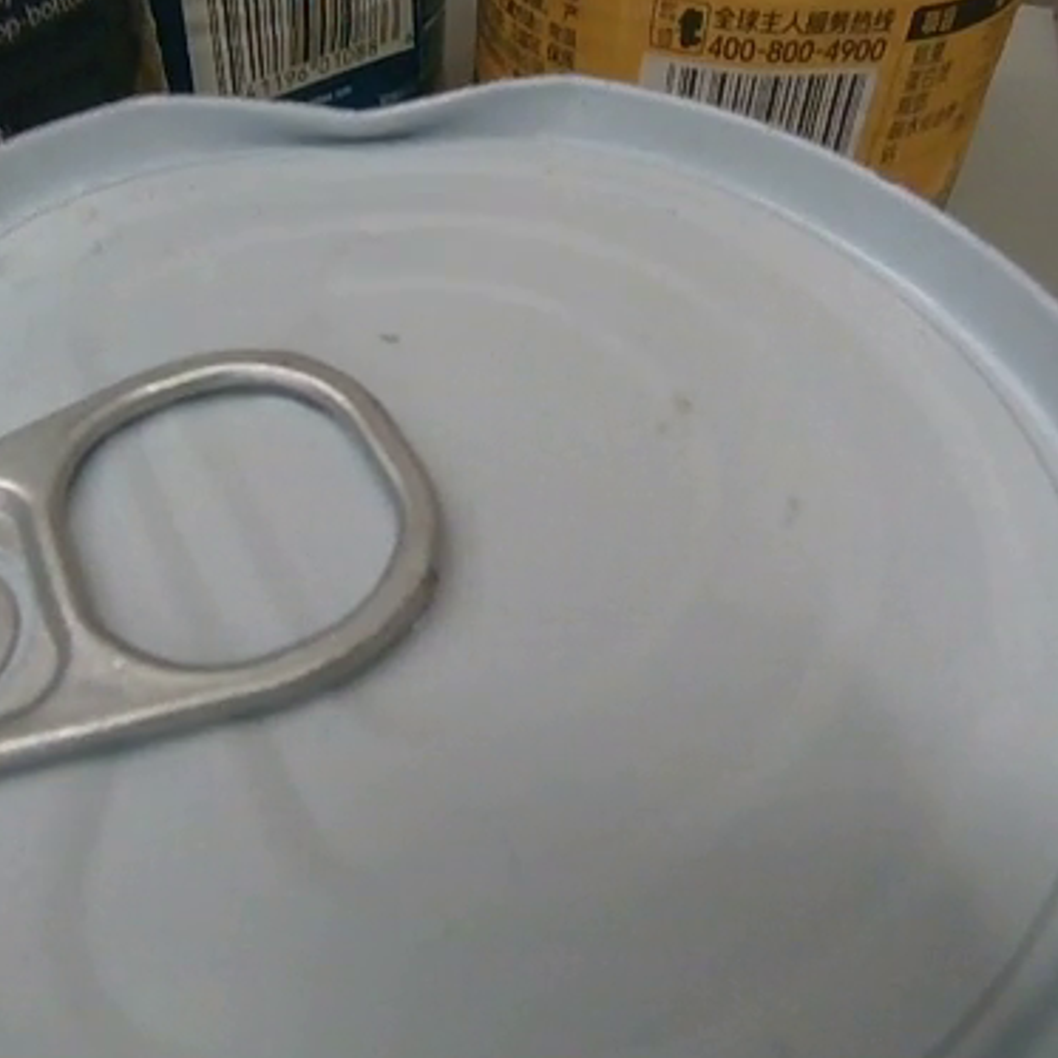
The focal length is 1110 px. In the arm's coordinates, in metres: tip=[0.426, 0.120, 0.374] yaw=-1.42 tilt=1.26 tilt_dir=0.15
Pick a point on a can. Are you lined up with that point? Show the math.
Can: pixel (401, 616)
Going straight down, the gripper lands at: (422, 863)
Gap right in the image ≈ -0.001 m
Gap up in the image ≈ 0.003 m
Image right, in the arm's axes = (cos(yaw), sin(yaw)) = (cos(-1.42), sin(-1.42)) = (0.150, -0.989)
Image up, in the arm's axes = (-sin(yaw), cos(yaw)) = (0.989, 0.150)
Move = gap right * image right + gap up * image up = -0.001 * (0.150, -0.989) + 0.003 * (0.989, 0.150) = (0.003, 0.001) m
Goal = tip + move = (0.426, 0.120) + (0.003, 0.001) = (0.429, 0.121) m
Length of the move = sqrt(0.003^2 + 0.001^2) = 0.003 m
Lined up (within 0.02 m)? 0.003 < 0.02, so yes
